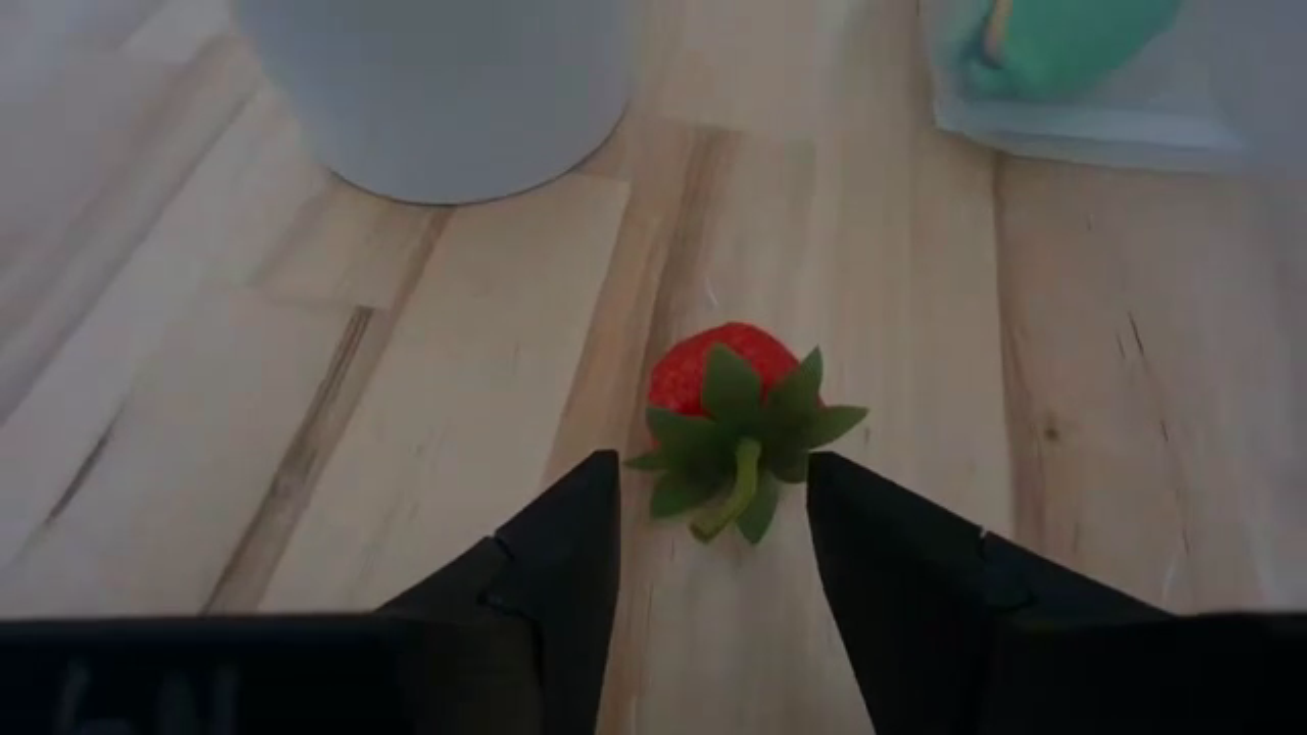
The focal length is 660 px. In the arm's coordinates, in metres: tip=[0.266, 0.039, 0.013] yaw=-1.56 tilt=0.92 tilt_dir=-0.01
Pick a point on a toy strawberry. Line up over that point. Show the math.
Toy strawberry: pixel (730, 417)
Spot straight below the gripper: (715, 507)
Gap right in the picture ≈ 0.002 m
Gap up in the picture ≈ 0.012 m
Picture right, in the arm's axes = (cos(yaw), sin(yaw)) = (cos(-1.56), sin(-1.56)) = (0.011, -1.000)
Picture up, in the arm's axes = (-sin(yaw), cos(yaw)) = (1.000, 0.011)
Move = gap right × picture right + gap up × picture up = 0.002 × (0.011, -1.000) + 0.012 × (1.000, 0.011) = (0.012, -0.002) m
New position = tip + move = (0.266, 0.039) + (0.012, -0.002) = (0.278, 0.037) m
Length of the move = √(0.012² + (-0.002)²) = 0.012 m
Lined up to begin with (within 0.02 m)? 0.012 < 0.02, so yes
